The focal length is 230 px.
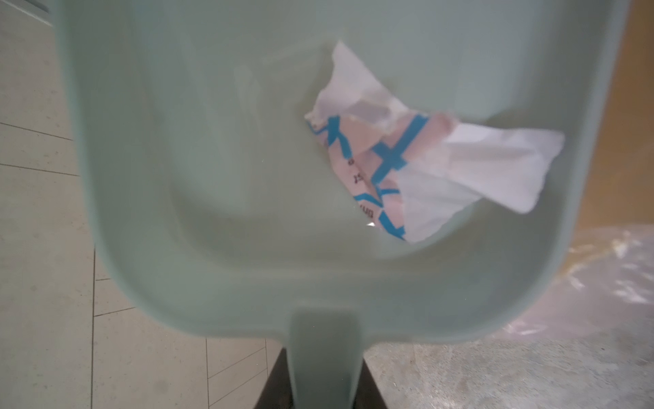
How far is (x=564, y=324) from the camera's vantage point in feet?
0.877

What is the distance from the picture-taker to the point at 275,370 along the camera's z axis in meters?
0.076

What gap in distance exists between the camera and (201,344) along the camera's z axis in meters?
0.348

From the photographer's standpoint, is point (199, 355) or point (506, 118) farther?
point (199, 355)

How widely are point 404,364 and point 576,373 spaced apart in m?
0.192

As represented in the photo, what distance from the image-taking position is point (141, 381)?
11.02 inches

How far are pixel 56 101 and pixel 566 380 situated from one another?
2.152 ft

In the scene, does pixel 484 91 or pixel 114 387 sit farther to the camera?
pixel 114 387

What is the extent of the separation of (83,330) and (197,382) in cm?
16.1

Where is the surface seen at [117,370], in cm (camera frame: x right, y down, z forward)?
(-23.2, 16.8, 26.4)

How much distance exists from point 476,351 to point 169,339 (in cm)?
41.8

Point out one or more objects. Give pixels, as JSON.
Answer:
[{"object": "pale blue dustpan", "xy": [248, 177]}]

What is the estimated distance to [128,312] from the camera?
0.281m

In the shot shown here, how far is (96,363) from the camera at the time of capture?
0.251m

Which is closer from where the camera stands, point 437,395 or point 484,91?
point 484,91

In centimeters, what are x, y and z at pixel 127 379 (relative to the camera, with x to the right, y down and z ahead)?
(-22.6, 18.1, 27.0)

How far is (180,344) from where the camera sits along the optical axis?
32.4 centimetres

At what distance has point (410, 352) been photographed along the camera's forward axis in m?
0.350
